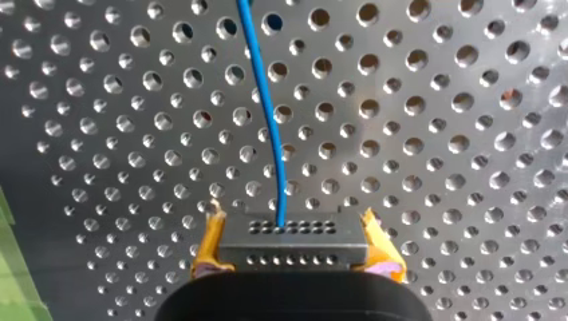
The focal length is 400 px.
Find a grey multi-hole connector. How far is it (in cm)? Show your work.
Position in the image: (320, 241)
Opposite edges: (221, 241), (366, 241)
Span in the image = 366 - 221 = 145 px
Real span ≈ 4.0 cm
Depth = focal length * real span / span in the image = 400 * 4.0 / 145 = 11.0 cm
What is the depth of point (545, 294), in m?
0.223
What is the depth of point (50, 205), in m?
0.233
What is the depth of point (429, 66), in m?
0.173
